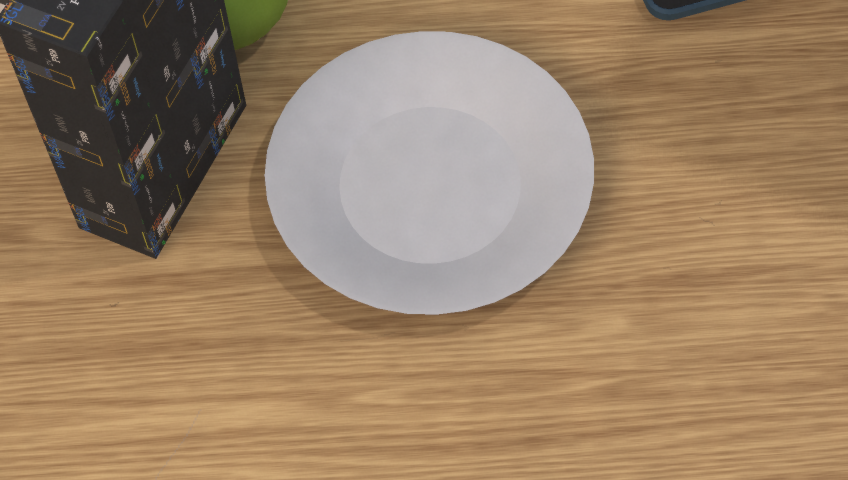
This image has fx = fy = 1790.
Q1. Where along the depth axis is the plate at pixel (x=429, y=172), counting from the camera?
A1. 32.3 inches

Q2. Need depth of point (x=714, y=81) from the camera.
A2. 33.3 inches

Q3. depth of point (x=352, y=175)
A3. 32.4 inches

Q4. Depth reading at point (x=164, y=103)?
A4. 29.6 inches

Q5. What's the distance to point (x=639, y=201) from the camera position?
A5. 32.1 inches

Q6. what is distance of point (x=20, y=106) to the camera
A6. 33.5 inches

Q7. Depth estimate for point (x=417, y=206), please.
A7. 32.0 inches

